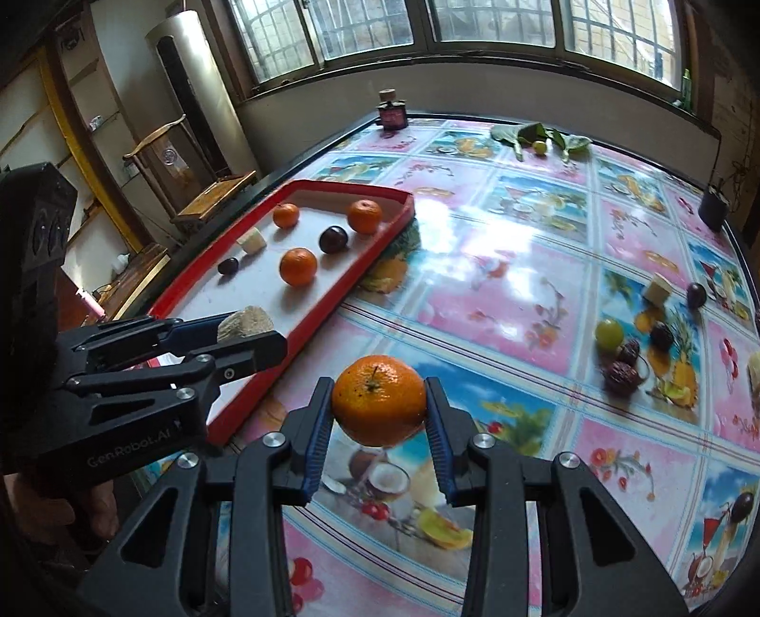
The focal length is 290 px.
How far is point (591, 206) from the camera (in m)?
0.27
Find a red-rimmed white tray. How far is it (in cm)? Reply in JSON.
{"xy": [199, 292], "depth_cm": 31.5}
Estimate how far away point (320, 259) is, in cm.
29.5
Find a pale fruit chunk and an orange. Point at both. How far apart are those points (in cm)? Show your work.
Pale fruit chunk: at (249, 322), depth ≈ 14.3 cm
Orange: at (378, 395), depth ≈ 9.6 cm
Offset across the image ≈ 7.1 cm
Depth offset = 14.3 - 9.6 = 4.7 cm
Total distance = sqrt(offset across the image^2 + depth offset^2) = sqrt(7.1^2 + 4.7^2) = 8.5 cm
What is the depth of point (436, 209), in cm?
31.5
